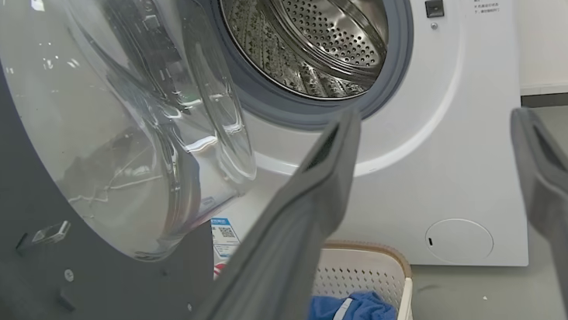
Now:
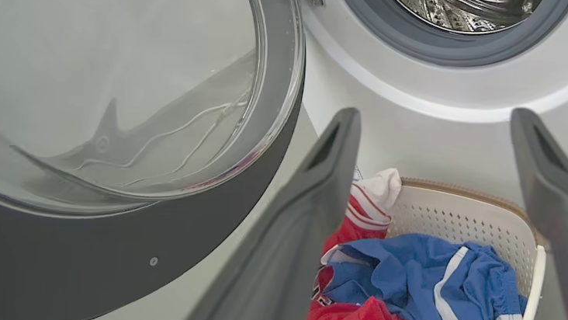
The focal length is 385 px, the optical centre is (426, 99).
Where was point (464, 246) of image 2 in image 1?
[349, 298]
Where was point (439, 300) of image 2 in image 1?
out of view
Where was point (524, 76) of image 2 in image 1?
[378, 132]
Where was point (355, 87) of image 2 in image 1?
hidden
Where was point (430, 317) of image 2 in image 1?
out of view
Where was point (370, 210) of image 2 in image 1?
hidden
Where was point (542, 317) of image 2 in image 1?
out of view
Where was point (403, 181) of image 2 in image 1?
hidden
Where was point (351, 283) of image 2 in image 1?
out of view
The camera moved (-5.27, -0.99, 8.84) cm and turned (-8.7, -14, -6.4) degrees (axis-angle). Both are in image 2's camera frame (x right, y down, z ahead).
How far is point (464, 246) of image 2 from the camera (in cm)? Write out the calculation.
Match in image 1: (349, 298)
Lens distortion: small
With the camera's turn undone = (349, 298) rotated by (8.7, 14, 6.4) degrees = (429, 221)
Shift in x = 429 - 464 = -35 px
Pixels from centre = 429 - 426 = 3 px
Depth = (focal length · move right - pixels from centre · move ahead) / shift = (385 · (-5.27) - 3 · 8.84) / (-35) = (-2028.95 - 26.52) / (-35) = -2055.47 / (-35) = 58.7 cm
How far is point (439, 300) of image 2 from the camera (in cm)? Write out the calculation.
Match in image 1: out of view, so can't triangulate
Estimated depth ≈ 50.3 cm
